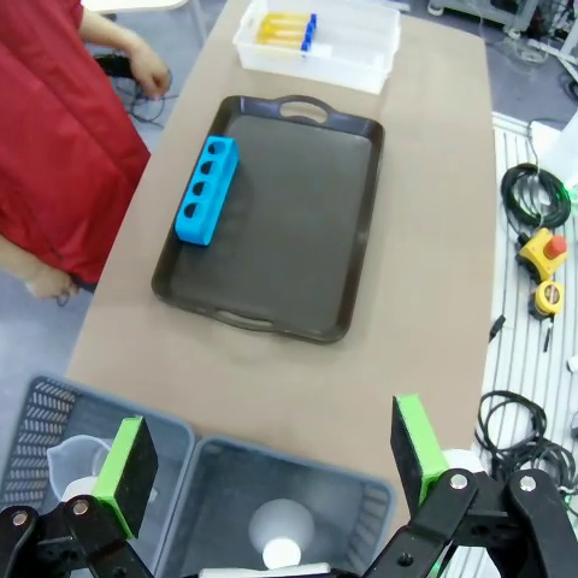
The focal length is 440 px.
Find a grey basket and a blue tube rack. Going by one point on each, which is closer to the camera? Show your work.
Grey basket: at (234, 476), depth ≈ 54.9 cm
Blue tube rack: at (199, 211), depth ≈ 62.9 cm
Depths: 54.9 < 62.9
Closer: grey basket
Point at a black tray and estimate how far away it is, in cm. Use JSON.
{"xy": [279, 267], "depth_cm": 63.4}
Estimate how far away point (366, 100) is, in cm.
72.2
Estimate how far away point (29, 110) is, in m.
0.528
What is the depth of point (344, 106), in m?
0.721
